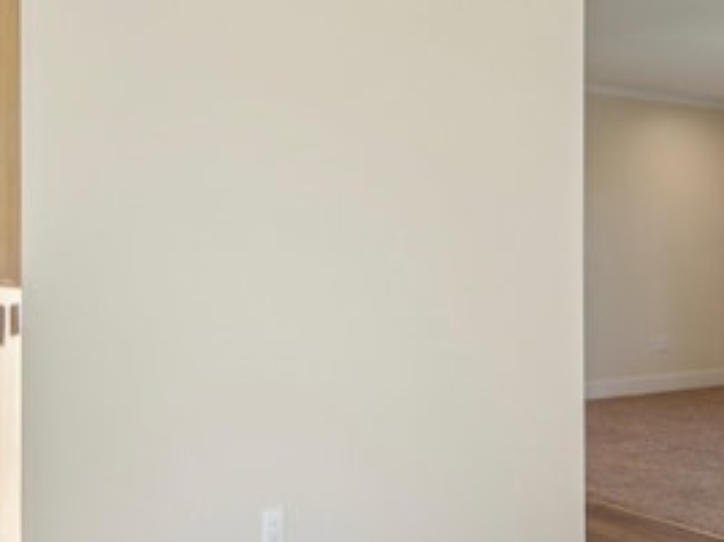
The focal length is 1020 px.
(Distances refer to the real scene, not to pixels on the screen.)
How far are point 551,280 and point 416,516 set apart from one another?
878 millimetres

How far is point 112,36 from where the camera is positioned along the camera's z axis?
7.91 feet

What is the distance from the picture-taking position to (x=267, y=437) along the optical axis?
2713 mm

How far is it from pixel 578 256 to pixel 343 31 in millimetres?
1136

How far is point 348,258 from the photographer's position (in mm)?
2848

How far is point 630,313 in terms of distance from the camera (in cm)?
802

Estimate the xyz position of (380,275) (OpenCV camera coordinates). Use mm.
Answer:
(51, 10, 2915)

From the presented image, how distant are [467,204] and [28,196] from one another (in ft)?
4.38

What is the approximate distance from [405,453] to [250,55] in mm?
1209

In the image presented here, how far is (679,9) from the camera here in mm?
5254

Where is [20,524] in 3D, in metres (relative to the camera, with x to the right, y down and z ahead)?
(-0.83, 0.62, 2.49)

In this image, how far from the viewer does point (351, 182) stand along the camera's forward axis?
284cm

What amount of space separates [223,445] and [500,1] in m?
1.58

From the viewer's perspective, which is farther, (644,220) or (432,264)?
(644,220)

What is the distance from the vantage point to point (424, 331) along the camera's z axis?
3.01 m

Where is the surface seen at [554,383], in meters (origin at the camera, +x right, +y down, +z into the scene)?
(0.61, 0.36, 3.33)

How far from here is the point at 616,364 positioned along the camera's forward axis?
796 centimetres

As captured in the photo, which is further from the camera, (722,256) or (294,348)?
(722,256)

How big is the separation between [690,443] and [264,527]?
13.2 ft

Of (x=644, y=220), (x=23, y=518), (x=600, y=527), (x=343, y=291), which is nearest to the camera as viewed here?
(x=23, y=518)

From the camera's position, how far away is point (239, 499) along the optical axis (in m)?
2.67

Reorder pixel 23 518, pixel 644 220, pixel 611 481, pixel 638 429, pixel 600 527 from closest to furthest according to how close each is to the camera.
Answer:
1. pixel 23 518
2. pixel 600 527
3. pixel 611 481
4. pixel 638 429
5. pixel 644 220

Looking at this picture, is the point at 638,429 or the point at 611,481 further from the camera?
the point at 638,429
